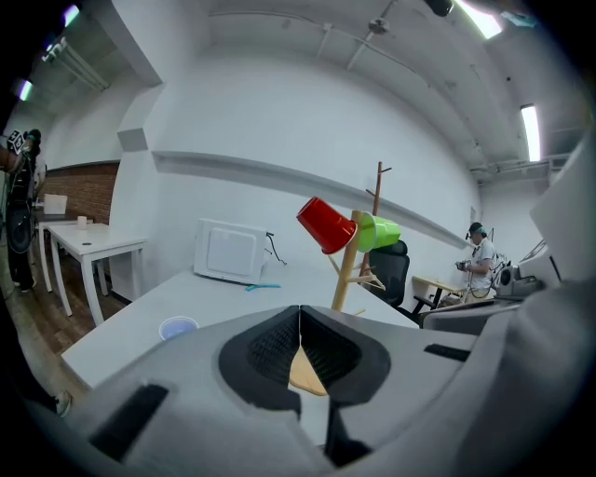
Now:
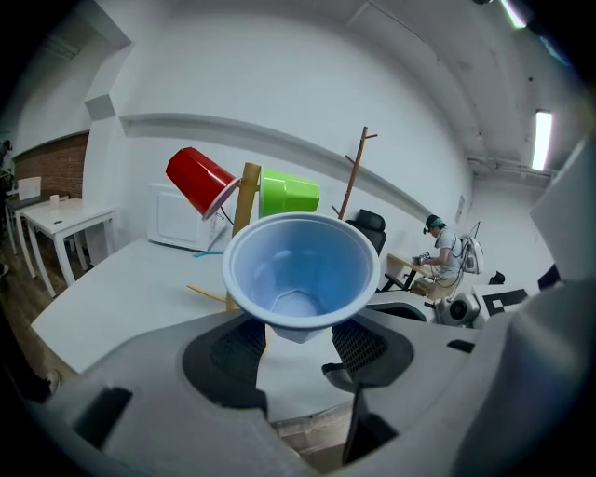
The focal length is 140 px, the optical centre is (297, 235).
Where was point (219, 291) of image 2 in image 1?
hidden
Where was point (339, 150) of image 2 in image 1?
[360, 185]
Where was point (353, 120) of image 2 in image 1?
[367, 156]
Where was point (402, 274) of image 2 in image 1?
[428, 294]
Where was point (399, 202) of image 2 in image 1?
[415, 225]
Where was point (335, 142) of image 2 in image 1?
[355, 178]
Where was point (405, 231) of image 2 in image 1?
[425, 252]
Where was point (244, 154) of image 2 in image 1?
[275, 193]
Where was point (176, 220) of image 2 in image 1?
[229, 255]
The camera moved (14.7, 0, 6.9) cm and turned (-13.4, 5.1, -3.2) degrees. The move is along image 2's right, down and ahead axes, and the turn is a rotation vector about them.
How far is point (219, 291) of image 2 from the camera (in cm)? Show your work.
Same point in image 1: hidden, so can't triangulate
Estimated depth ≈ 37.6 cm
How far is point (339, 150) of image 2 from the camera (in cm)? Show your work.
Same point in image 1: (360, 185)
Lens distortion: too large to triangulate
Estimated depth ≈ 97.1 cm
